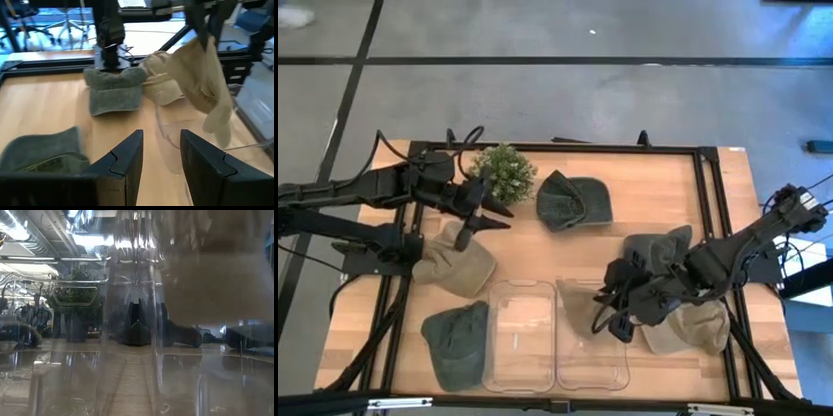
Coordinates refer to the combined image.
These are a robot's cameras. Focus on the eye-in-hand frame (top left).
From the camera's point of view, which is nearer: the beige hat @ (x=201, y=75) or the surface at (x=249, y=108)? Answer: the beige hat @ (x=201, y=75)
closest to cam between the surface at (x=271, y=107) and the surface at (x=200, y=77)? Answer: the surface at (x=200, y=77)
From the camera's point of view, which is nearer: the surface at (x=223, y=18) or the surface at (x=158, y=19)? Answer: the surface at (x=223, y=18)
